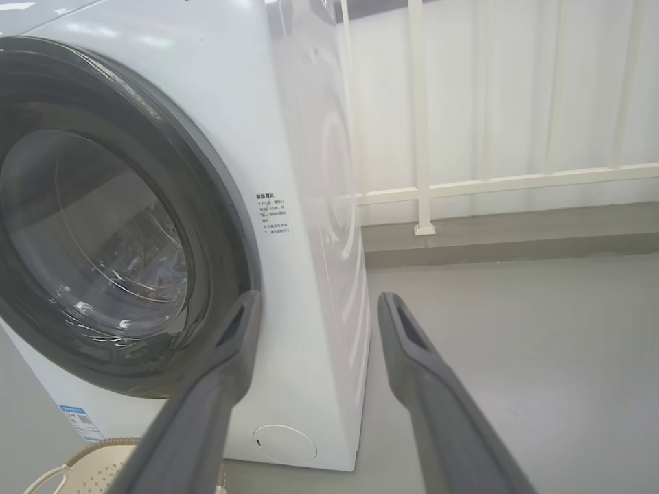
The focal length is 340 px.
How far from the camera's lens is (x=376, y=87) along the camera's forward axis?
119.6 centimetres

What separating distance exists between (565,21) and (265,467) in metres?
1.40

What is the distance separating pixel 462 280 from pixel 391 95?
66.4cm

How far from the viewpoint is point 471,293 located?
1.01 metres

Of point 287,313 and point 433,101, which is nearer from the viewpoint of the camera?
point 287,313

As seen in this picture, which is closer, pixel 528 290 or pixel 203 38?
pixel 203 38

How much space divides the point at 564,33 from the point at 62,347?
57.79 inches

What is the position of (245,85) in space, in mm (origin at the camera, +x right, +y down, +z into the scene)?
(-79, -149, 317)

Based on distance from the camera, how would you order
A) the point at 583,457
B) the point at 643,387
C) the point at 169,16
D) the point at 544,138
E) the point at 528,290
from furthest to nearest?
the point at 544,138 > the point at 528,290 > the point at 643,387 > the point at 583,457 > the point at 169,16

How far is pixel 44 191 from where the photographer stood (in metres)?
0.47

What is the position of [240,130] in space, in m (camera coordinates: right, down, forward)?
(-0.089, -0.114, 0.335)

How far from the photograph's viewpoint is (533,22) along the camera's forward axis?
1.07 m

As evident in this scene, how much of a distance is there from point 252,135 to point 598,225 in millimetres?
1231

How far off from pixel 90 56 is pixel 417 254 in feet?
3.47

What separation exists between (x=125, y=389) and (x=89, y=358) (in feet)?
0.24

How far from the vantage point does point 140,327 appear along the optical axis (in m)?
0.49

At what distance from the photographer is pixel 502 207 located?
132.5cm

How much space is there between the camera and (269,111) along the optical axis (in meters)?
0.32

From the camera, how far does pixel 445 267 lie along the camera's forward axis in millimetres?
1183

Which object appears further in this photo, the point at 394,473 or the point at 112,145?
the point at 394,473

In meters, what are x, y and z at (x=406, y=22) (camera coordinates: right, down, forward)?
(0.235, -0.700, 1.114)

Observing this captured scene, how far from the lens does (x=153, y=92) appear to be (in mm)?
315

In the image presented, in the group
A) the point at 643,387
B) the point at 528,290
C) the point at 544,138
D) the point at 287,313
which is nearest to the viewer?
the point at 287,313
